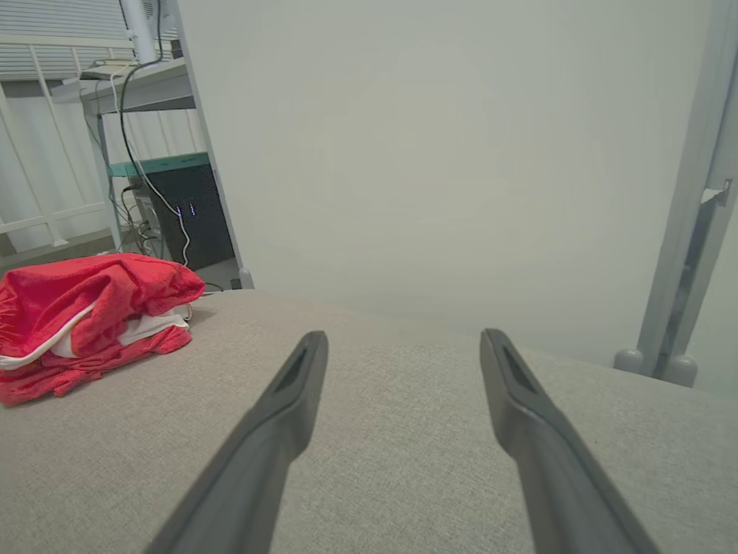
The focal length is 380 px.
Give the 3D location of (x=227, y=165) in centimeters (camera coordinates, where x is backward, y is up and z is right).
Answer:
(-98.3, 27.3, -34.6)

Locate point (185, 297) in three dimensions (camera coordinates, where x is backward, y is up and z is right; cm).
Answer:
(-49.1, -2.6, -22.9)

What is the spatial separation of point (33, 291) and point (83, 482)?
223 millimetres

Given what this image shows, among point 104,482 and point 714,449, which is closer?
point 714,449

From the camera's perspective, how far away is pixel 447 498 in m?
0.218

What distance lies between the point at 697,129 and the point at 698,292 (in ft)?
0.712

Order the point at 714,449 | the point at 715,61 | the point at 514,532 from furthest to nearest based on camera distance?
the point at 715,61 → the point at 714,449 → the point at 514,532

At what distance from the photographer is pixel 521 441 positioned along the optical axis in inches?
2.95

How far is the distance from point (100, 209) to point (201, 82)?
5.672 feet

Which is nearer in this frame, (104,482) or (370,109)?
(104,482)

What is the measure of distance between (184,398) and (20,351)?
0.549ft

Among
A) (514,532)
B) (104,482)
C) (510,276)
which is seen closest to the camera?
(514,532)

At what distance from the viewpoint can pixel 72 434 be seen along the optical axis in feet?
1.055

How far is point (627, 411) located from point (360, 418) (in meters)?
0.212

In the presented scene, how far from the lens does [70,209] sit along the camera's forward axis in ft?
7.205

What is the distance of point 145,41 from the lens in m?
1.165

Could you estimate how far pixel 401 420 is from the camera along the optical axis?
11.25 inches

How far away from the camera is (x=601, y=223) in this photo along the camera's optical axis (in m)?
0.534

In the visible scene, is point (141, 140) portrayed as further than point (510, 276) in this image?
Yes

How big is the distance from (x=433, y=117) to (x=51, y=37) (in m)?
2.407

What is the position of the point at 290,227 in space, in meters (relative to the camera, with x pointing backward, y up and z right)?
(-0.929, 0.117, -0.187)

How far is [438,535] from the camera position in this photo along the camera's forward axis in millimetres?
197

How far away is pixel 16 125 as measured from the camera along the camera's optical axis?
2.008 metres
